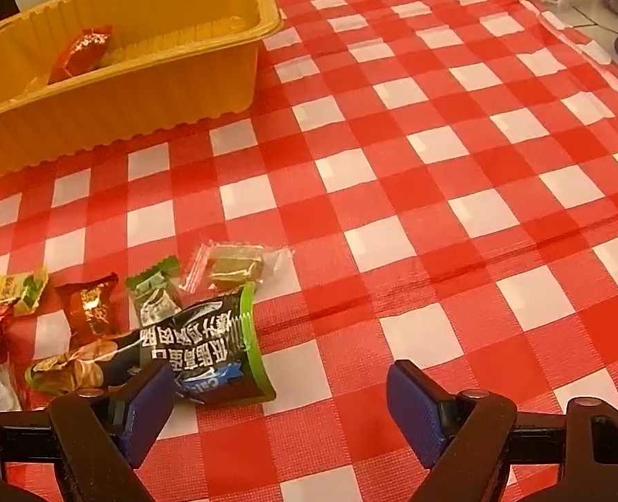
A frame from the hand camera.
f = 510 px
How far into the scene is pixel column 596, row 51, counting from the camera?
~318 millimetres
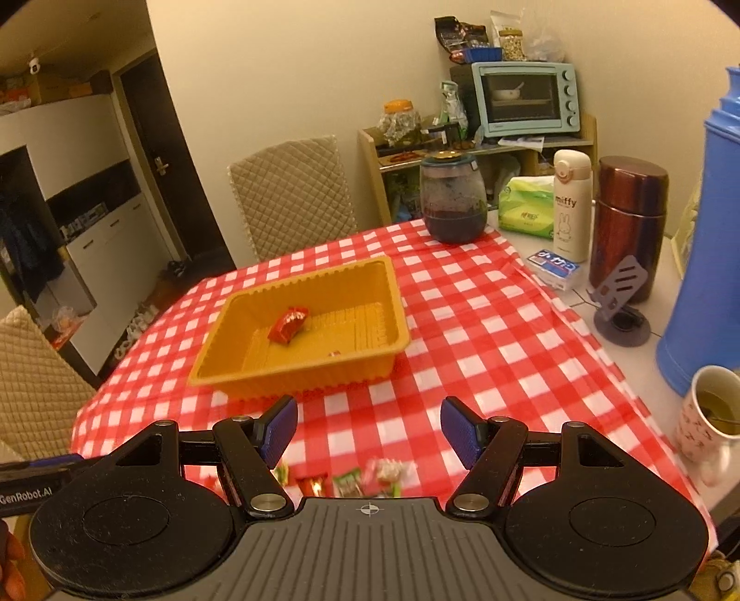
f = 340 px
How far into the scene is pixel column 137, row 164, counting from the camera?
~2400 millimetres
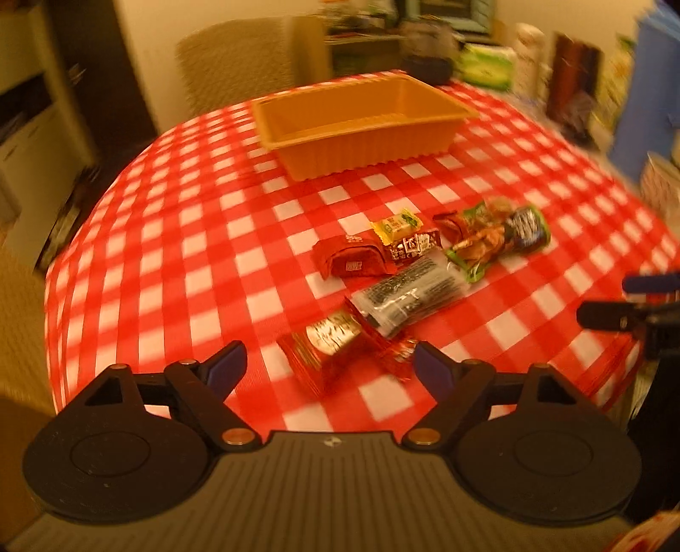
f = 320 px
How far into the scene is pixel column 119, row 279, counting from the camera?
~300 millimetres
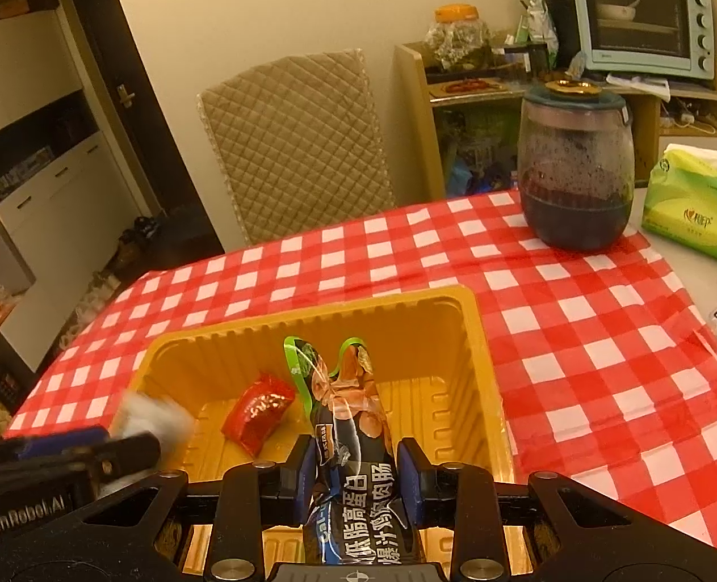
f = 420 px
How far into the scene is pixel column 26, row 299, counting from the camera?
~1709 millimetres
